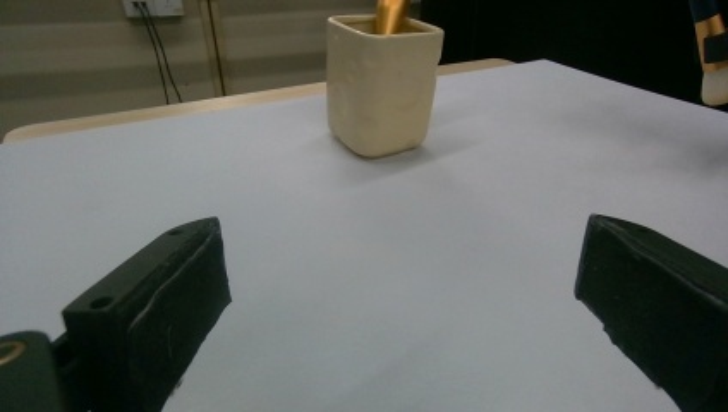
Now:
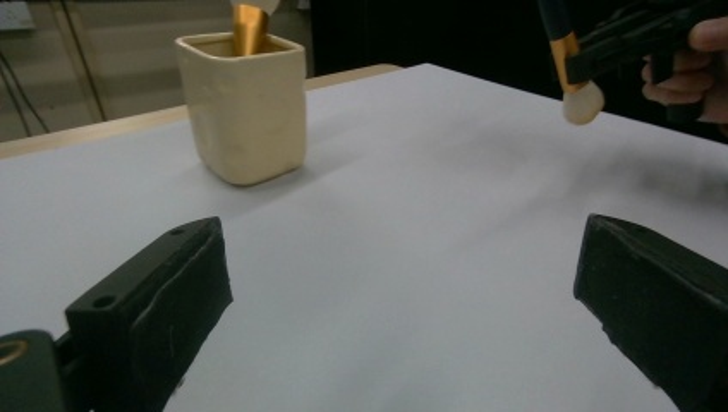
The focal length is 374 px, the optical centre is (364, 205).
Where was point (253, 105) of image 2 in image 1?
[391, 81]
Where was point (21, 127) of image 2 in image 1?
[163, 96]
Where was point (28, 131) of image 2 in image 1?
[167, 100]
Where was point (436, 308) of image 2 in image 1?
[558, 292]
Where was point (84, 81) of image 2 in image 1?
[214, 62]
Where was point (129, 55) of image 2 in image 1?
[252, 41]
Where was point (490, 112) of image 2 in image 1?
[617, 113]
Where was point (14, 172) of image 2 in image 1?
[182, 127]
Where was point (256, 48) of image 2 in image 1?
[395, 30]
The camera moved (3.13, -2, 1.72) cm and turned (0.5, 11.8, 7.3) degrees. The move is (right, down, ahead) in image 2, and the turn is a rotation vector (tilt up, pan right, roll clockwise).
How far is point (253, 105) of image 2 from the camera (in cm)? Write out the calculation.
Same point in image 1: (391, 81)
Lens distortion: small
Without the rotation = (391, 81) rotated by (-0.5, -11.8, -7.3) degrees = (298, 86)
Disparity in x = 298 - 253 = 45 px
Pixels from centre = 298 - 364 = -66 px
Depth = (focal length * move right - pixels from centre * move ahead) / disparity = (374 * 3.13 - (-66) * 1.72) / 45 = (1170.62 - (-113.52)) / 45 = 1284.14 / 45 = 28.5 cm
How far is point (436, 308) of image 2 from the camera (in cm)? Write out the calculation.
Same point in image 1: (558, 292)
Lens distortion: small
Without the rotation = (558, 292) rotated by (-0.5, -11.8, -7.3) degrees = (478, 270)
Disparity in x = 478 - 436 = 42 px
Pixels from centre = 478 - 364 = 114 px
Depth = (focal length * move right - pixels from centre * move ahead) / disparity = (374 * 3.13 - 114 * 1.72) / 42 = (1170.62 - 196.08) / 42 = 974.54 / 42 = 23.2 cm
